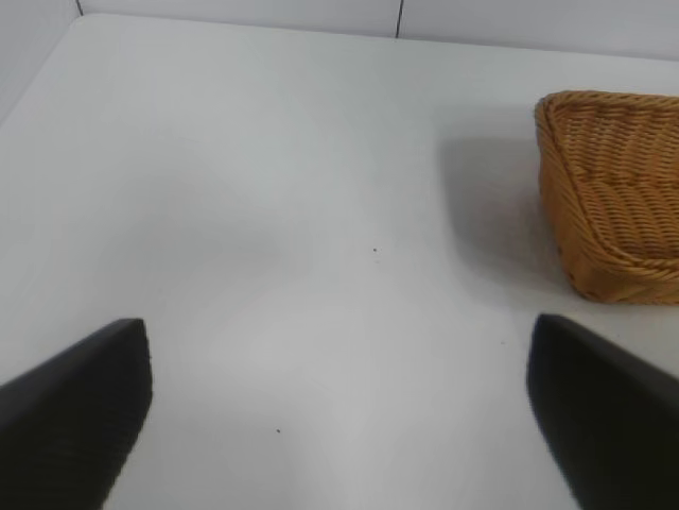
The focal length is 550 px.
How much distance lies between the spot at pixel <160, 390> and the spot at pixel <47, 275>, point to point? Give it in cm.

13.9 cm

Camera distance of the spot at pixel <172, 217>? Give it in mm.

473 mm

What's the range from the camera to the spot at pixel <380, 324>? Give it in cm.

41.8 cm

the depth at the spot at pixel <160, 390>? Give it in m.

0.371 m

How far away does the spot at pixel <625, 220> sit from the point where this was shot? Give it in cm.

48.7 cm

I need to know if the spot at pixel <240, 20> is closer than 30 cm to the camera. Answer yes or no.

no

